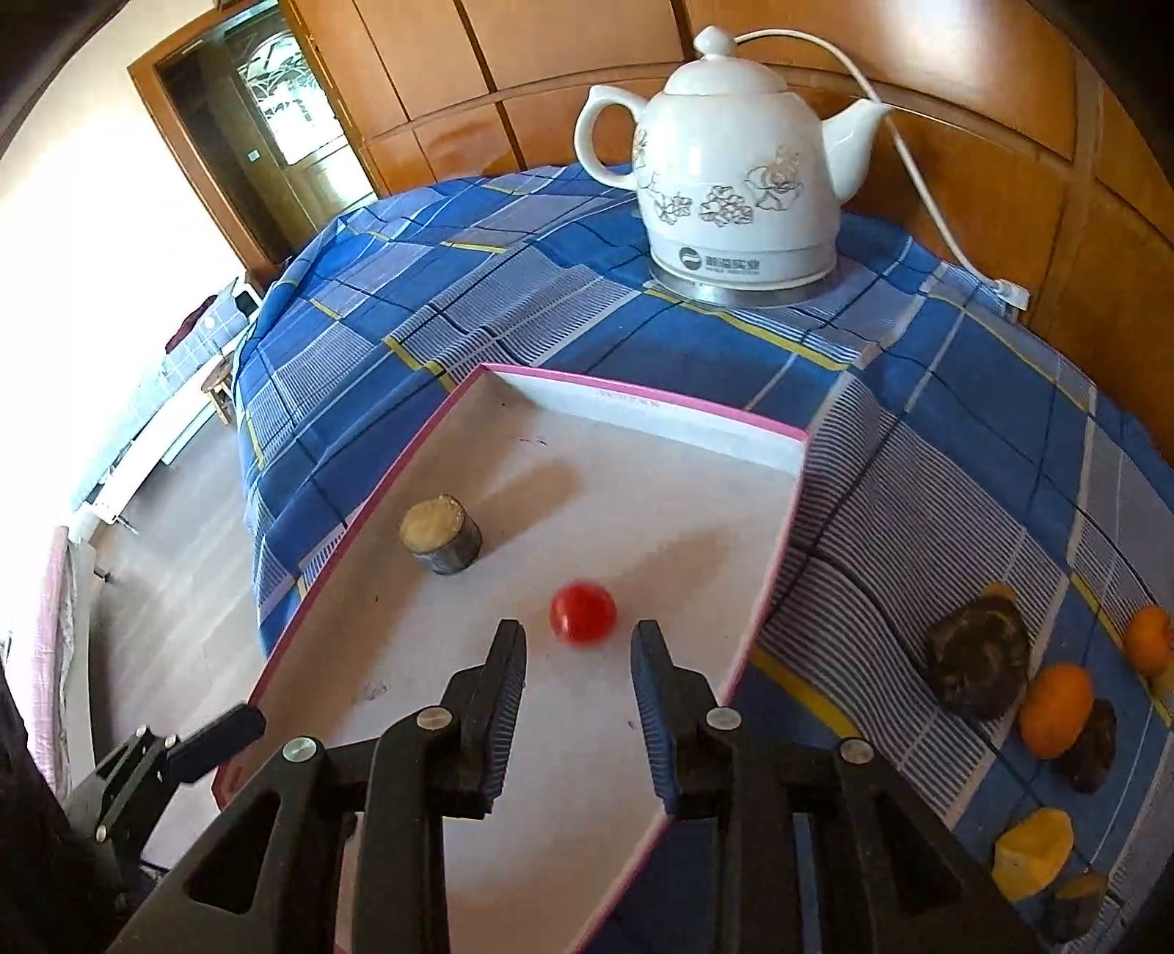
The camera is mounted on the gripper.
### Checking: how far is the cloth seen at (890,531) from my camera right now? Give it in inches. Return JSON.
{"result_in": 6.5}

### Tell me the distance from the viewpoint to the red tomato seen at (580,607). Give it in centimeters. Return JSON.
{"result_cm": 16.7}

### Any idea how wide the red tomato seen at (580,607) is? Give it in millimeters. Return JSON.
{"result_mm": 25}

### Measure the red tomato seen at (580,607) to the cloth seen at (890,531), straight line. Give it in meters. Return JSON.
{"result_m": 0.140}

